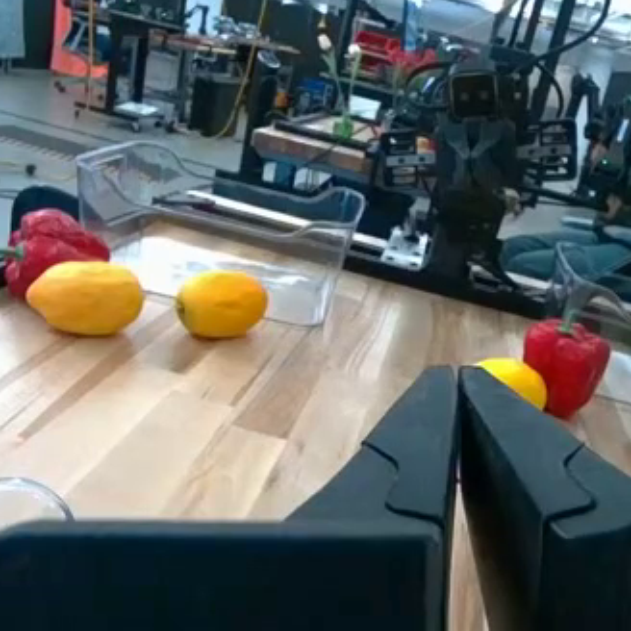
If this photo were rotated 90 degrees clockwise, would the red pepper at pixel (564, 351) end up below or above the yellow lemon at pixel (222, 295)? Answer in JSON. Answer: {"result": "below"}
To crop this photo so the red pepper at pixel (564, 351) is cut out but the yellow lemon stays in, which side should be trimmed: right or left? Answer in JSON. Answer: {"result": "right"}
